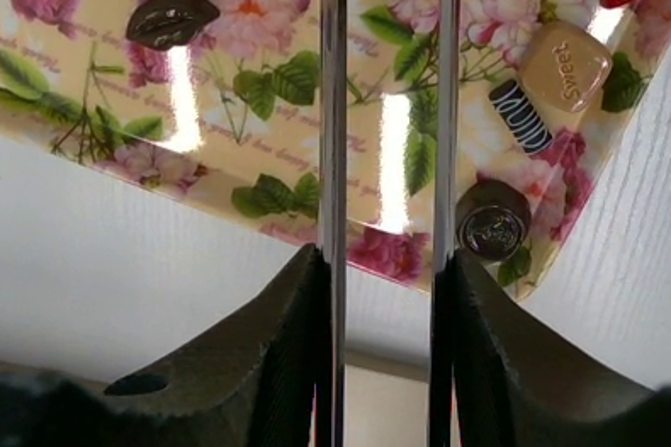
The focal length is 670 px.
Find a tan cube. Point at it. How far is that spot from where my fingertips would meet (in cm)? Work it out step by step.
Where the fingertips would meet: pixel (385, 260), depth ≈ 14.9 cm
Tan cube: pixel (568, 65), depth ≈ 21.4 cm
Ahead = object depth - fingertip depth = 21.4 - 14.9 = 6.5 cm
Right of the fingertips ≈ 5.8 cm
Down from the fingertips ≈ -5.5 cm
Distance = √(ahead² + right² + down²) = √(6.5² + 5.8² + (-5.5)²) = 10.3 cm
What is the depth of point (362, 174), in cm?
24.6
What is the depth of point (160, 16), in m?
0.22
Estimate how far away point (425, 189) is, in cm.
24.6
